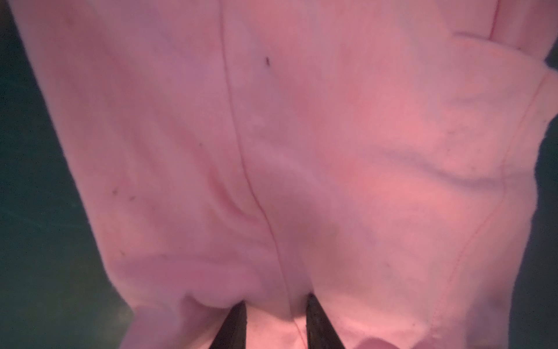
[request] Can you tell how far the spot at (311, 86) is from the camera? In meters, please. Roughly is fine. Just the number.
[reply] 0.08
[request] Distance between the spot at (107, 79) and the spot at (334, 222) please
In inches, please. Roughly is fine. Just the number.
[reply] 4
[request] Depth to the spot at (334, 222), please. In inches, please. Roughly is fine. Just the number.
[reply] 4
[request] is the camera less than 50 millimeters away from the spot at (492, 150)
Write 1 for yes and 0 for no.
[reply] 0
